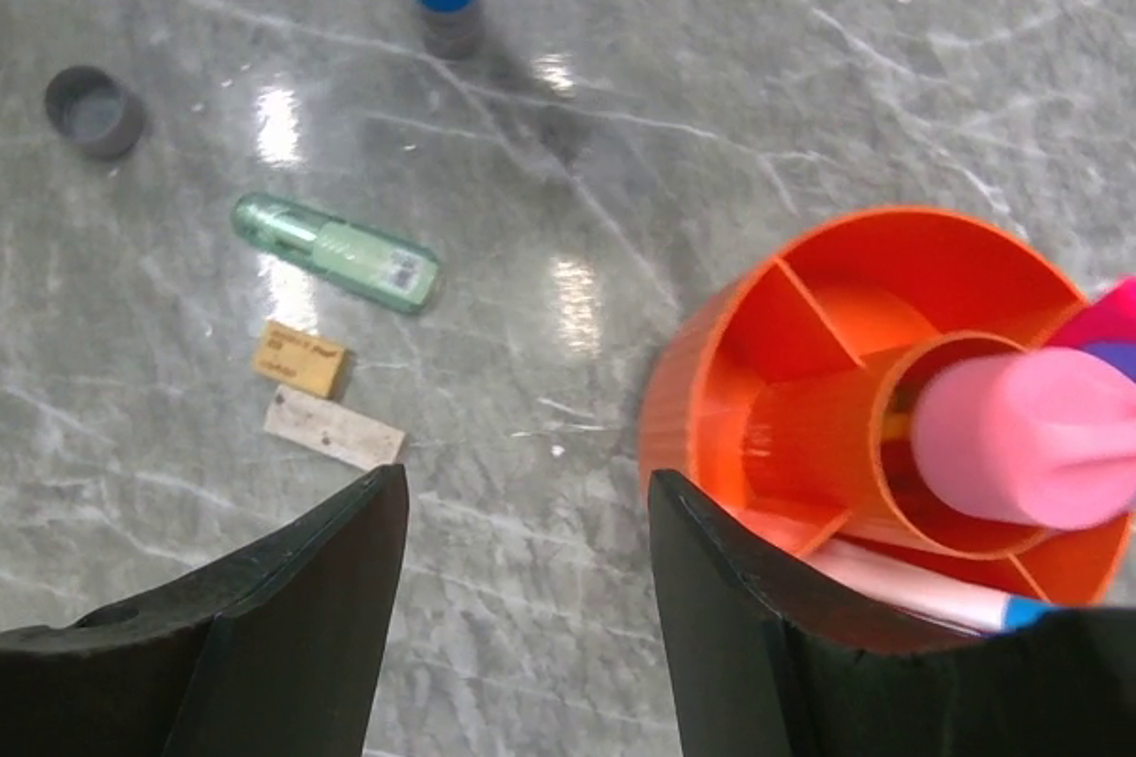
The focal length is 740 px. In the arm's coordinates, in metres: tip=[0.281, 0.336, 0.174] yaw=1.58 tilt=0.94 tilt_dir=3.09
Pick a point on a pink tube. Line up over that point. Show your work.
Pink tube: at (1029, 438)
Spot straight below the gripper: (512, 460)
Gap right in the picture: about 0.113 m
Gap up in the picture: about 0.008 m
Picture right, in the arm's axes = (cos(yaw), sin(yaw)) = (cos(1.58), sin(1.58)) = (-0.009, 1.000)
Picture up, in the arm's axes = (-sin(yaw), cos(yaw)) = (-1.000, -0.009)
Move = gap right * picture right + gap up * picture up = 0.113 * (-0.009, 1.000) + 0.008 * (-1.000, -0.009) = (-0.009, 0.113) m
Target = tip + move = (0.281, 0.336) + (-0.009, 0.113) = (0.272, 0.449) m
Length of the move = sqrt((-0.009)^2 + 0.113^2) = 0.113 m
Lined up before the move (within 0.02 m)? 0.113 >= 0.02, so no
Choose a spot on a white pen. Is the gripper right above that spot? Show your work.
White pen: at (909, 587)
Spot straight below the gripper: (512, 460)
Gap right in the picture: about 0.125 m
Gap up in the picture: about -0.039 m
Picture right, in the arm's axes = (cos(yaw), sin(yaw)) = (cos(1.58), sin(1.58)) = (-0.009, 1.000)
Picture up, in the arm's axes = (-sin(yaw), cos(yaw)) = (-1.000, -0.009)
Move = gap right * picture right + gap up * picture up = 0.125 * (-0.009, 1.000) + (-0.039) * (-1.000, -0.009) = (0.038, 0.125) m
Target = tip + move = (0.281, 0.336) + (0.038, 0.125) = (0.319, 0.461) m
Length of the move = sqrt(0.038^2 + 0.125^2) = 0.131 m
Lined up (within 0.02 m)? 0.131 >= 0.02, so no
